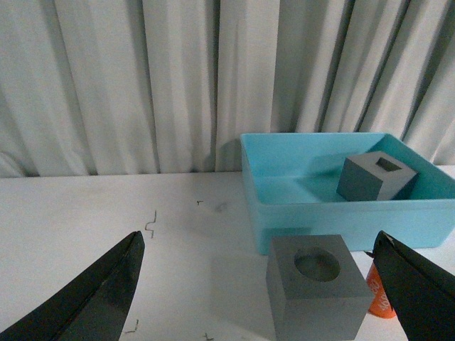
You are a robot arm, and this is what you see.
Query: For a straight-on approach to the round-recess cube @ x=316, y=295, what lateral and vertical repositioning does the gripper need first (cm)?
Result: 8.1 cm right / 17.6 cm down
Query: By how much should the gripper move forward to bring its tips level with the round-recess cube @ x=316, y=295 (cm)?
Result: 10.7 cm
